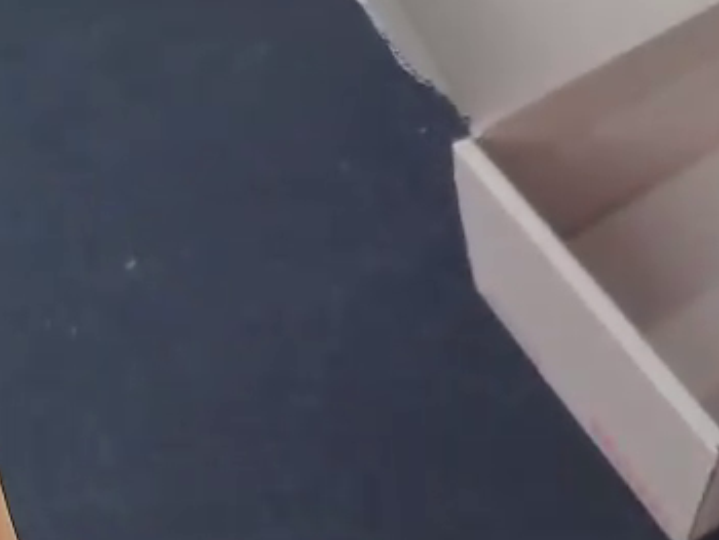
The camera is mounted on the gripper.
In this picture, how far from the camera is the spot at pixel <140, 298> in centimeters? ~43.5 cm.
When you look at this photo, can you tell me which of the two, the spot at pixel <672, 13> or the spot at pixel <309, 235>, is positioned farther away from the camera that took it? The spot at pixel <309, 235>.
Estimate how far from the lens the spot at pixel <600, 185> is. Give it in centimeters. ~40.5 cm.
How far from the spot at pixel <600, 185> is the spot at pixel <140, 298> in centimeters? ~18.0 cm.
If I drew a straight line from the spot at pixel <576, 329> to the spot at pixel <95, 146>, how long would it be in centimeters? ~24.3 cm.
